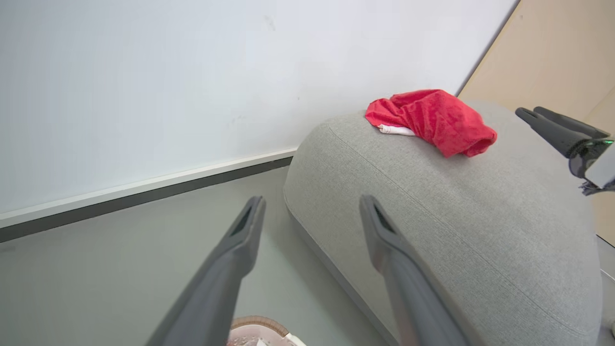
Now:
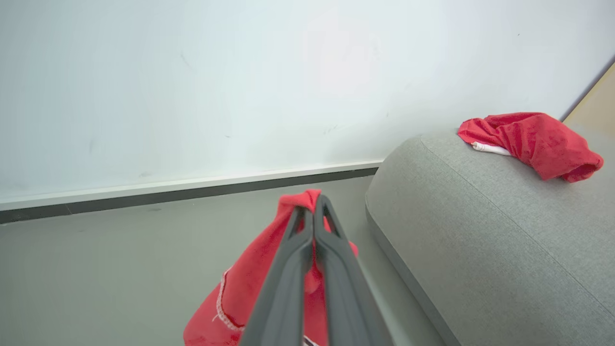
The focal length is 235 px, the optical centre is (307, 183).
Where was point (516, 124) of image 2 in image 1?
[417, 102]
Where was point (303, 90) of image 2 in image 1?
[189, 74]
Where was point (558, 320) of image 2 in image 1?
[471, 300]
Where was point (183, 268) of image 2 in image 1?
[56, 322]
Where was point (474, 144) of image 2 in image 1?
[381, 126]
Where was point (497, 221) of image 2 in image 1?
[407, 207]
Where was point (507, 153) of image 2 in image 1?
[412, 133]
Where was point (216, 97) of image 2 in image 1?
[60, 90]
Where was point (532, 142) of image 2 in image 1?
[433, 120]
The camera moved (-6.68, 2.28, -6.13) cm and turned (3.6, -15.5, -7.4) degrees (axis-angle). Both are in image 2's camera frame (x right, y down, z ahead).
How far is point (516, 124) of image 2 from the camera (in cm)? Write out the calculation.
In image 1: (417, 102)
Lens distortion: too large to triangulate
Depth by eye ≈ 43.6 cm
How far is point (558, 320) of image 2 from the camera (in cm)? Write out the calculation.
In image 1: (471, 300)
Lens distortion: too large to triangulate
Depth by eye ≈ 28.9 cm
